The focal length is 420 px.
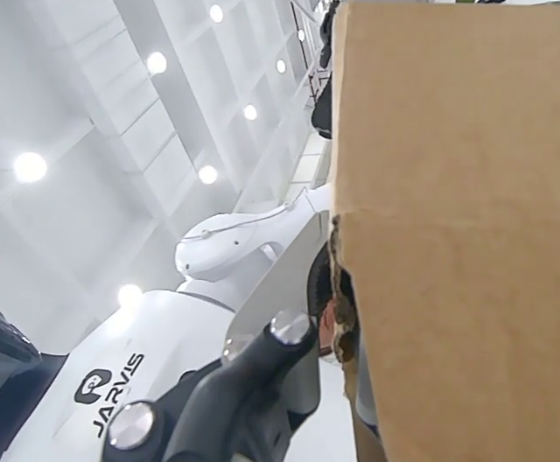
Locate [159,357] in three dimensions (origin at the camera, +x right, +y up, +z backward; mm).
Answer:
(-110, -115, -405)

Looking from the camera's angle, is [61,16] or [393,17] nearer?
[393,17]

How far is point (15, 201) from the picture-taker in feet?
13.54

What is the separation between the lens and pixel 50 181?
4371 mm

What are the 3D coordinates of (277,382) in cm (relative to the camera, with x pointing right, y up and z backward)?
(-0.1, -2.8, -8.0)

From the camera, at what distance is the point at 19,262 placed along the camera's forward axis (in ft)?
13.78

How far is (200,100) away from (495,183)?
566.5 centimetres

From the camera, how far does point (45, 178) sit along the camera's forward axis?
170.12 inches

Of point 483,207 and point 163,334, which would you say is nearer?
point 483,207

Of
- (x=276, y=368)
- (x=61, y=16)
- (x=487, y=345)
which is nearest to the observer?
(x=487, y=345)

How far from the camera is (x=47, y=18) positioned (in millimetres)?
3994

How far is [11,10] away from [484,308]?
503.5 cm

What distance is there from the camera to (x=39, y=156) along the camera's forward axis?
14.033 ft

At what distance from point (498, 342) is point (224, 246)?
530 millimetres

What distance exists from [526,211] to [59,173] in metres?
4.92

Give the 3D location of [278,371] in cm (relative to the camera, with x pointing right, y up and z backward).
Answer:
(-0.1, -2.6, -8.0)

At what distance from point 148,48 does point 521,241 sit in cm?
563.3

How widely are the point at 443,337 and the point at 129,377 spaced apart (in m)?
0.38

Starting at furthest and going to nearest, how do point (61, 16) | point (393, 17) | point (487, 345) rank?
1. point (61, 16)
2. point (393, 17)
3. point (487, 345)

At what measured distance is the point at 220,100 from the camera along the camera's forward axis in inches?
224.40

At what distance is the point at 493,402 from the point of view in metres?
0.06

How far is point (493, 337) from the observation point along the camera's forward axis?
59 millimetres
